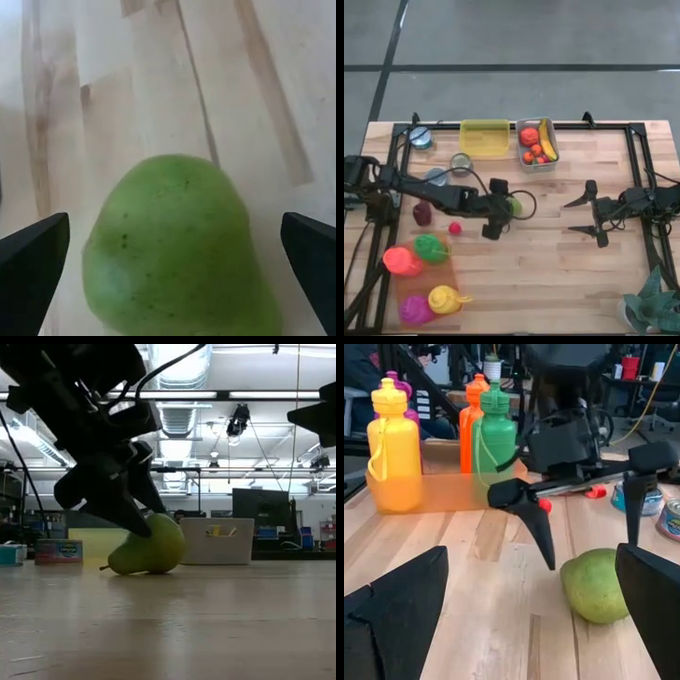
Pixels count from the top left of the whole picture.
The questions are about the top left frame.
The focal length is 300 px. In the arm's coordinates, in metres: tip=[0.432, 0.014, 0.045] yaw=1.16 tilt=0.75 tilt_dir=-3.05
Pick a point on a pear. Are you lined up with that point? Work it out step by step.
Pear: pixel (175, 244)
Where the gripper would land if lowered vertically: (177, 223)
Gap right in the image ~ 0.000 m
Gap up in the image ~ -0.008 m
Image right, in the arm's axes = (cos(yaw), sin(yaw)) = (cos(1.16), sin(1.16)) = (0.399, 0.917)
Image up, in the arm's axes = (-sin(yaw), cos(yaw)) = (-0.917, 0.399)
Move = gap right * image right + gap up * image up = 0.000 * (0.399, 0.917) + (-0.008) * (-0.917, 0.399) = (0.007, -0.003) m
New position = tip + move = (0.432, 0.014) + (0.007, -0.003) = (0.439, 0.011) m
Length of the move = sqrt(0.007**2 + (-0.003)**2) = 0.008 m
Lined up (within 0.02 m)? 0.008 < 0.02, so yes
